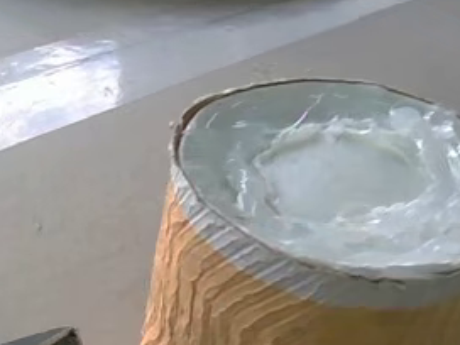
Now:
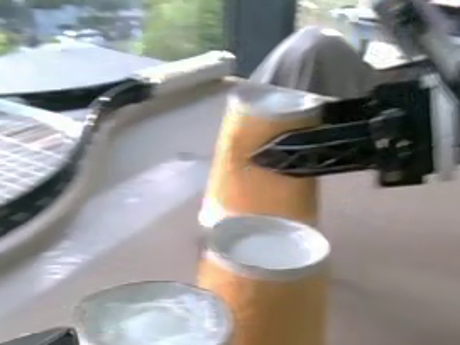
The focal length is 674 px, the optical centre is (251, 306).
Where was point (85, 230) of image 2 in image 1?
out of view
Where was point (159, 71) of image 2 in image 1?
out of view
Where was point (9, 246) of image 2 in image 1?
out of view
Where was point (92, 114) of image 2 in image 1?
out of view
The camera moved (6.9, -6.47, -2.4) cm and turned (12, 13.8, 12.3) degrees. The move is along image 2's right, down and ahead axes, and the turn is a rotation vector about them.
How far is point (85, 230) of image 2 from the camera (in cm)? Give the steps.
In image 1: out of view, so can't triangulate
Estimated depth ~ 44.7 cm
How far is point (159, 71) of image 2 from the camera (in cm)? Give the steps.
In image 1: out of view, so can't triangulate
Estimated depth ~ 68.0 cm
